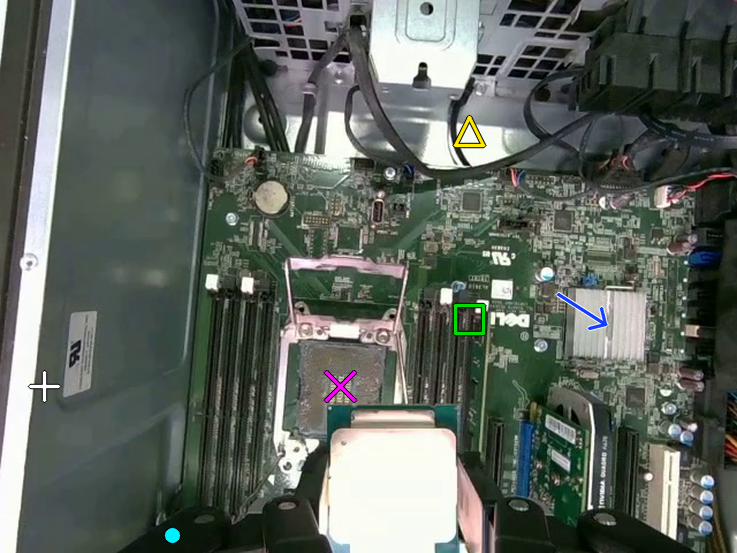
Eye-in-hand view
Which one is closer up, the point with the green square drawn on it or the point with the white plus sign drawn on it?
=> the point with the white plus sign drawn on it
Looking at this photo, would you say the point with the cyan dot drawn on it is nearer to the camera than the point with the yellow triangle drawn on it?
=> yep
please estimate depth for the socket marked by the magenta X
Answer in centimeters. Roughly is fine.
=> 27 cm
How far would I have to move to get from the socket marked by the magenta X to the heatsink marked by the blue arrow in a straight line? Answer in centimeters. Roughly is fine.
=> 16 cm
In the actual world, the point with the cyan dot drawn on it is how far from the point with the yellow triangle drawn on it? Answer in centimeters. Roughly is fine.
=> 28 cm
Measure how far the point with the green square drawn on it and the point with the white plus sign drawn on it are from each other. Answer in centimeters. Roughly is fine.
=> 21 cm
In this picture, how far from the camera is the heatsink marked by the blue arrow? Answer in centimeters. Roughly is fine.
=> 27 cm
